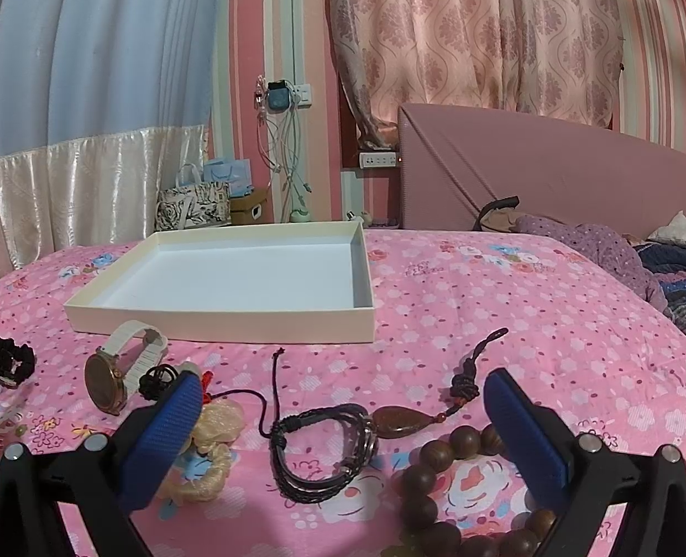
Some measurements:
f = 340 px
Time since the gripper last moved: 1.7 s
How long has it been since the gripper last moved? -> It has been 1.7 s since the gripper last moved.
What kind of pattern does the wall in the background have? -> Vertical stripes
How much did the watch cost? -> I can't tell its price from the photo.
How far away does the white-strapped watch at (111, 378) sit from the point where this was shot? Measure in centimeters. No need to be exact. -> Roughly 20 centimetres
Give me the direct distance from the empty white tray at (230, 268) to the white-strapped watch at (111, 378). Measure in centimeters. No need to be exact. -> Roughly 25 centimetres
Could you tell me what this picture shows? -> A two-fingered gripper reaches over a bed where a watch, bracelets, beads and an empty shallow box are laid out, with curtains and a striped wall behind.
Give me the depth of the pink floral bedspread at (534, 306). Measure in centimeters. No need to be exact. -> Roughly 31 centimetres
